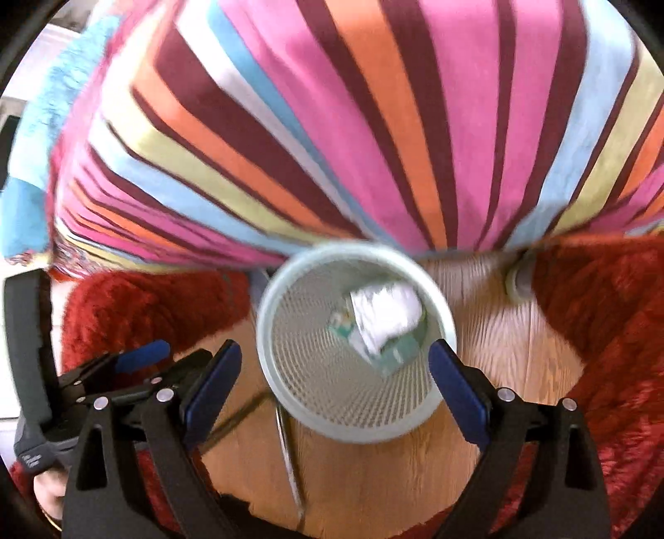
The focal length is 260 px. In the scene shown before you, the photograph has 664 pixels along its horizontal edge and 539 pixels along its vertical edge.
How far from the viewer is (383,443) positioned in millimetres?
485

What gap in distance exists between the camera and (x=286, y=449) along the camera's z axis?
1.802ft

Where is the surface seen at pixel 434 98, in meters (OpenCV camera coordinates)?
(0.040, -0.072, 0.081)

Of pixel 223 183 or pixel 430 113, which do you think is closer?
pixel 430 113

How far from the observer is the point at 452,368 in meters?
0.085

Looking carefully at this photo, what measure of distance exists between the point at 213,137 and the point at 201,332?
0.328 metres

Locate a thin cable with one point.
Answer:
(286, 448)

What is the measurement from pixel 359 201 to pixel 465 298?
377 mm

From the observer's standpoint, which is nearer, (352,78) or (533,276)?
(352,78)

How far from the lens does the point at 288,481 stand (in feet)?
1.884

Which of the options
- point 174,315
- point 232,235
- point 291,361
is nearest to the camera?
point 232,235

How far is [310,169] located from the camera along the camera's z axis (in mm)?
137

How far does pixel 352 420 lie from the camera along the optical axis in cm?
30.2

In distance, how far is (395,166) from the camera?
13.1cm

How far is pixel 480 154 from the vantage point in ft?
0.361

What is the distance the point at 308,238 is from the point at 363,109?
17.4 cm

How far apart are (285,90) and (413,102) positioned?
0.174 feet

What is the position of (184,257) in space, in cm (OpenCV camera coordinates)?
(-20.9, -2.1, 30.4)
